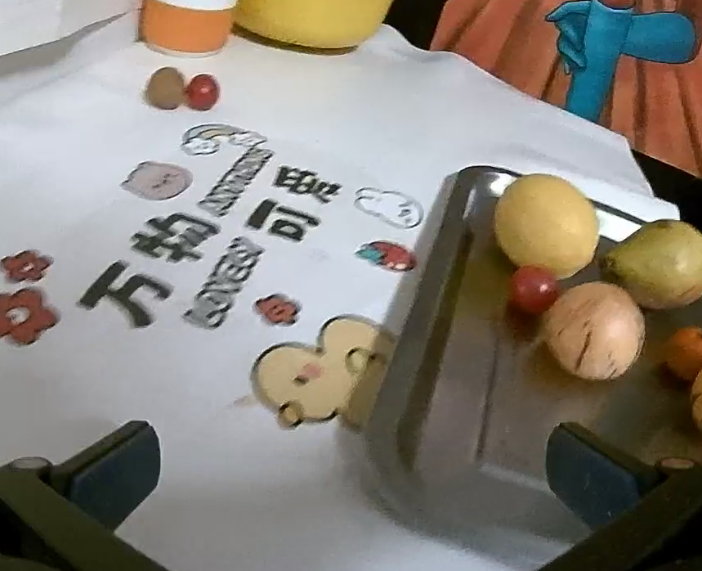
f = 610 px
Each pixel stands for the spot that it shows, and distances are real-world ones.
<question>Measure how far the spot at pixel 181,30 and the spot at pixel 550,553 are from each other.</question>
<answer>About 0.454 m</answer>
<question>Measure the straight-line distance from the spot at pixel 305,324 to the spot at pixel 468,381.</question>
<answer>About 0.072 m</answer>
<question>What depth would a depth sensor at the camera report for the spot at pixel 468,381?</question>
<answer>About 0.247 m</answer>
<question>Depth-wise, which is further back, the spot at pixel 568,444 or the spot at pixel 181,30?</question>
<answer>The spot at pixel 181,30</answer>
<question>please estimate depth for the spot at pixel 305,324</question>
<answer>About 0.249 m</answer>
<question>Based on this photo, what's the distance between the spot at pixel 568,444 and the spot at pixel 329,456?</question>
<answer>About 0.092 m</answer>
